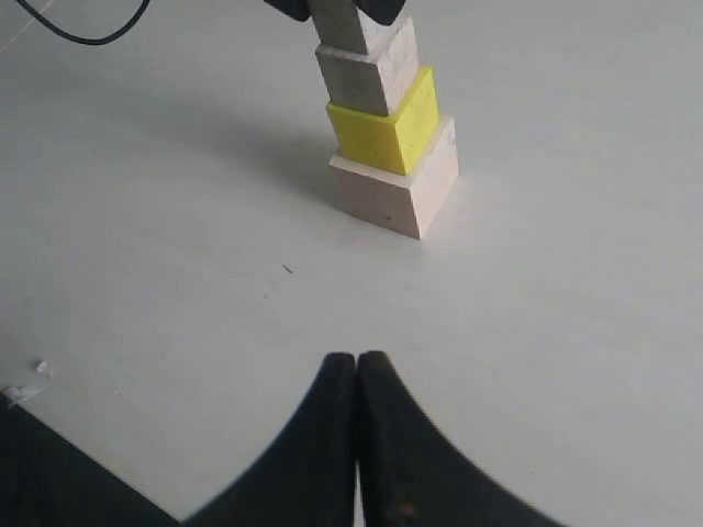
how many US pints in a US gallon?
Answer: 8 pints
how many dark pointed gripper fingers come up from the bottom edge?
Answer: Two
For this image, is point x=41, y=155 less than 50 inches away from the camera?
Answer: Yes.
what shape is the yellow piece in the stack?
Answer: It's a boxy block with flat sides and square edges.
Please compute the straight-line distance between the small scrap seen at x=28, y=384 and the tower seen at x=395, y=187. Answer in inches. Round it.
Answer: Roughly 15 inches.
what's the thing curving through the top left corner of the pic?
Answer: It's a thin black cable.
Which is closer to the camera if you compare the tower seen at x=395, y=187 and the small scrap seen at x=28, y=384?
Answer: The tower is closest.
What distance is point x=491, y=424 from the camera at? Answer in inches. Round it.
Answer: About 16 inches.
